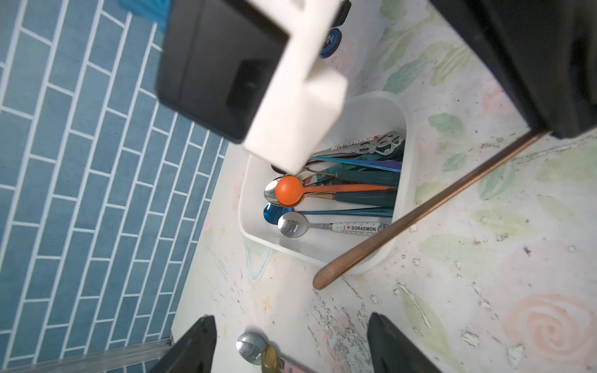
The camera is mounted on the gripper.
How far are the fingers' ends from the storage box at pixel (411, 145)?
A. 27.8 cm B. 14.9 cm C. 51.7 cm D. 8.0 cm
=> B. 14.9 cm
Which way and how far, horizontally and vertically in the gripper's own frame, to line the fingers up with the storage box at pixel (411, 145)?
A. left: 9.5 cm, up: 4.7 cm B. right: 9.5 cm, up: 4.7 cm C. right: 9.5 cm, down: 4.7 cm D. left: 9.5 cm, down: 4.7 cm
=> B. right: 9.5 cm, up: 4.7 cm
